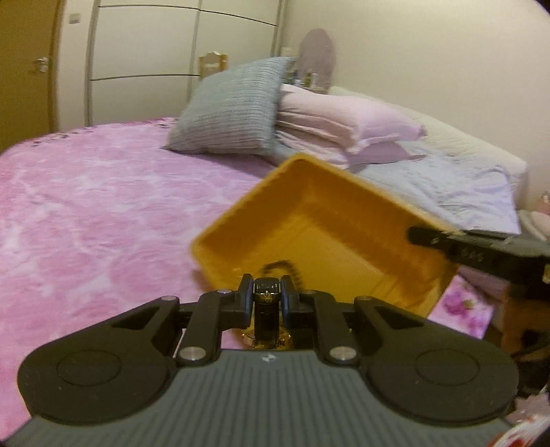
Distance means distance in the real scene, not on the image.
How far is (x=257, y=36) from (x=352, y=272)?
8.356 feet

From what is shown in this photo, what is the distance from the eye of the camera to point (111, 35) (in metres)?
1.313

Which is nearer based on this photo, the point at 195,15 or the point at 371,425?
the point at 371,425

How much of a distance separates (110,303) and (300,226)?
0.274m

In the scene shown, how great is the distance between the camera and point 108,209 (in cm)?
43.8

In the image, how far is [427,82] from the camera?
1231 millimetres

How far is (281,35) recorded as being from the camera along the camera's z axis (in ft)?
6.960

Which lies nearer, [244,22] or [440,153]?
[440,153]

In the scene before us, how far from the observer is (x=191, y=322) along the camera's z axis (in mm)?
75

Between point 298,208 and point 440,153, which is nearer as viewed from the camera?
point 298,208

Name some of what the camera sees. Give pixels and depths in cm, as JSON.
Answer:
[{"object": "dark watch", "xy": [267, 310], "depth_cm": 11.6}]

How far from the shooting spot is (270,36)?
2.118 metres

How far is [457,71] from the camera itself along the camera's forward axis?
1.039 metres

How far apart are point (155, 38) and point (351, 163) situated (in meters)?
1.972

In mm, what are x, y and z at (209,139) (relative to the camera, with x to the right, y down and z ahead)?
(-170, -225, 699)

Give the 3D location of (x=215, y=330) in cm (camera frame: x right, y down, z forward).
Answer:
(-1.6, 3.4, 7.2)

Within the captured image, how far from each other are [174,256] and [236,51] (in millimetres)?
2311

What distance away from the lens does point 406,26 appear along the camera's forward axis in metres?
1.196
